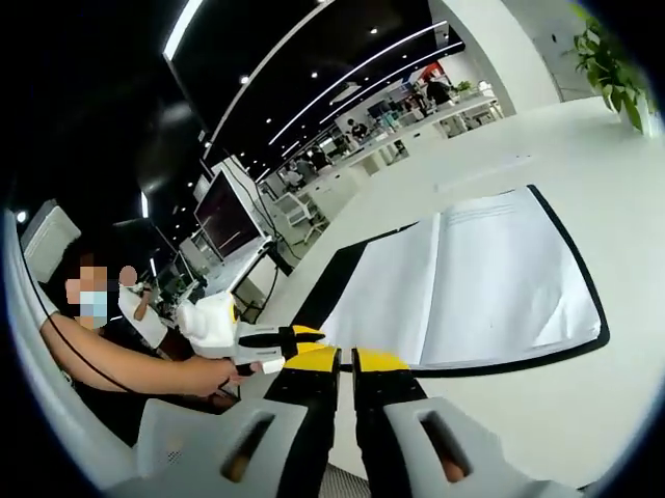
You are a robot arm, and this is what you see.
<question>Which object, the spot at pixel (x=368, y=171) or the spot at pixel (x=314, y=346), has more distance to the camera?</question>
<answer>spot at pixel (x=368, y=171)</answer>
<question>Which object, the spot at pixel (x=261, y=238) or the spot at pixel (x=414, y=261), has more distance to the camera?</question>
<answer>spot at pixel (x=261, y=238)</answer>
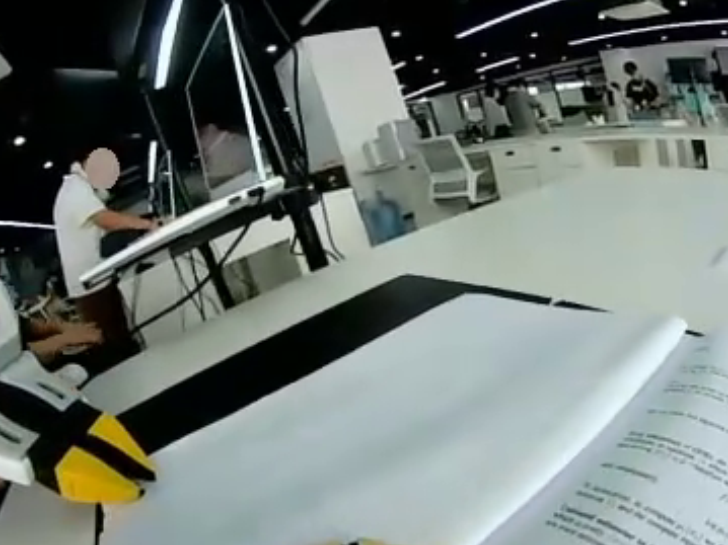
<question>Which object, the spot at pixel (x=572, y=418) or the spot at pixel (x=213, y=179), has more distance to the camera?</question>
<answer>spot at pixel (x=213, y=179)</answer>
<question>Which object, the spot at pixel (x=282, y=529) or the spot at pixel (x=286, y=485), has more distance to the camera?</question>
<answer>spot at pixel (x=286, y=485)</answer>
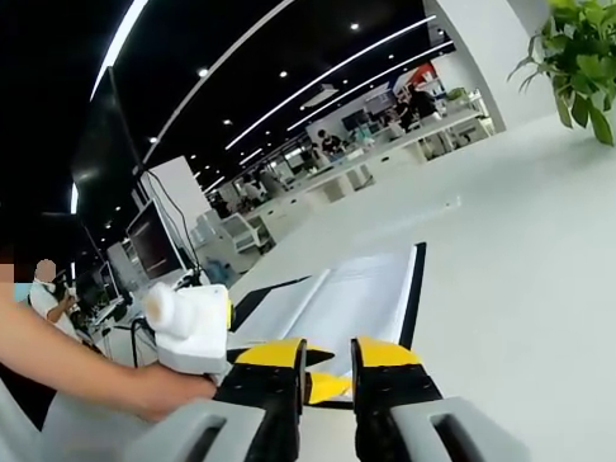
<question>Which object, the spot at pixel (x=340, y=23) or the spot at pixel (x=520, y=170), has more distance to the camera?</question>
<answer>spot at pixel (x=340, y=23)</answer>
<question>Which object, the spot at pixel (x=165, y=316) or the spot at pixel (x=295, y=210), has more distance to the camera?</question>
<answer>spot at pixel (x=295, y=210)</answer>
